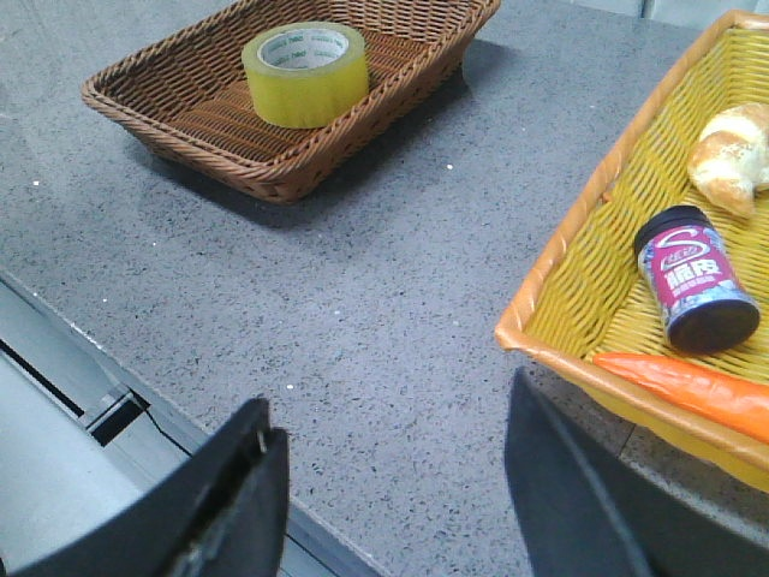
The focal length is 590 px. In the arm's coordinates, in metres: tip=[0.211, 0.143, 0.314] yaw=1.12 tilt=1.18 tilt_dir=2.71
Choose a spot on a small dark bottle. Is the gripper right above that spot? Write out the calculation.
Small dark bottle: pixel (711, 315)
Where the gripper would land: below the picture
Gap right in the picture ≈ 0.163 m
Gap up in the picture ≈ 0.153 m
Picture right, in the arm's axes = (cos(yaw), sin(yaw)) = (cos(1.12), sin(1.12)) = (0.436, 0.900)
Picture up, in the arm's axes = (-sin(yaw), cos(yaw)) = (-0.900, 0.436)
Move = gap right * picture right + gap up * picture up = 0.163 * (0.436, 0.900) + 0.153 * (-0.900, 0.436) = (-0.067, 0.213) m
Goal = tip + move = (0.211, 0.143) + (-0.067, 0.213) = (0.144, 0.356) m
Distance to move = sqrt((-0.067)^2 + 0.213^2) = 0.223 m
Lined up (within 0.02 m)? 0.223 >= 0.02, so no
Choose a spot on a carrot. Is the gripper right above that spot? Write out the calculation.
Carrot: pixel (733, 402)
Where the gripper would land: below the picture
Gap right in the picture ≈ 0.157 m
Gap up in the picture ≈ 0.106 m
Picture right, in the arm's axes = (cos(yaw), sin(yaw)) = (cos(1.12), sin(1.12)) = (0.436, 0.900)
Picture up, in the arm's axes = (-sin(yaw), cos(yaw)) = (-0.900, 0.436)
Move = gap right * picture right + gap up * picture up = 0.157 * (0.436, 0.900) + 0.106 * (-0.900, 0.436) = (-0.027, 0.188) m
Goal = tip + move = (0.211, 0.143) + (-0.027, 0.188) = (0.184, 0.331) m
Distance to move = sqrt((-0.027)^2 + 0.188^2) = 0.190 m
Lined up (within 0.02 m)? 0.190 >= 0.02, so no
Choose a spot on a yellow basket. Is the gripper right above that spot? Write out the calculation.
Yellow basket: pixel (583, 303)
Where the gripper would land: below the picture
Gap right in the picture ≈ 0.103 m
Gap up in the picture ≈ 0.178 m
Picture right, in the arm's axes = (cos(yaw), sin(yaw)) = (cos(1.12), sin(1.12)) = (0.436, 0.900)
Picture up, in the arm's axes = (-sin(yaw), cos(yaw)) = (-0.900, 0.436)
Move = gap right * picture right + gap up * picture up = 0.103 * (0.436, 0.900) + 0.178 * (-0.900, 0.436) = (-0.115, 0.170) m
Goal = tip + move = (0.211, 0.143) + (-0.115, 0.170) = (0.096, 0.313) m
Distance to move = sqrt((-0.115)^2 + 0.170^2) = 0.205 m
Lined up (within 0.02 m)? 0.205 >= 0.02, so no
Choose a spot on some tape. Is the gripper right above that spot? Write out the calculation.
Tape: pixel (327, 75)
Where the gripper would land: below the picture
Gap right in the picture ≈ -0.056 m
Gap up in the picture ≈ 0.418 m
Picture right, in the arm's axes = (cos(yaw), sin(yaw)) = (cos(1.12), sin(1.12)) = (0.436, 0.900)
Picture up, in the arm's axes = (-sin(yaw), cos(yaw)) = (-0.900, 0.436)
Move = gap right * picture right + gap up * picture up = -0.056 * (0.436, 0.900) + 0.418 * (-0.900, 0.436) = (-0.401, 0.132) m
Goal = tip + move = (0.211, 0.143) + (-0.401, 0.132) = (-0.190, 0.275) m
Distance to move = sqrt((-0.401)^2 + 0.132^2) = 0.422 m
Lined up (within 0.02 m)? 0.422 >= 0.02, so no
